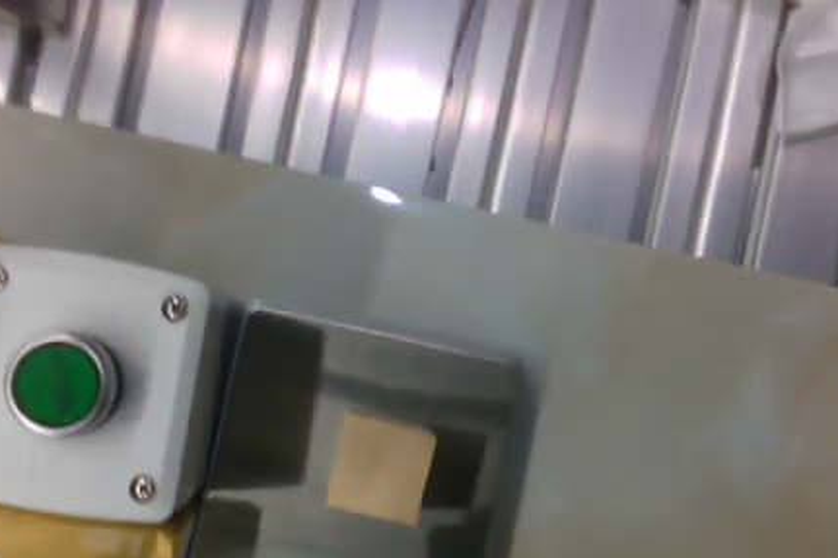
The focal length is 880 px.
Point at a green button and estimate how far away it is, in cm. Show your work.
Pixel: (55, 387)
Opposite edges: (10, 384), (102, 384)
Apparent span = 102 - 10 = 92 px
Actual span ≈ 2.5 cm
Distance from the camera = focal length × actual span / apparent span = 880 × 2.5 / 92 = 23.9 cm
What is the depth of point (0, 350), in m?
0.251
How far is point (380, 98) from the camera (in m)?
0.333
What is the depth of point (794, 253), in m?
0.336
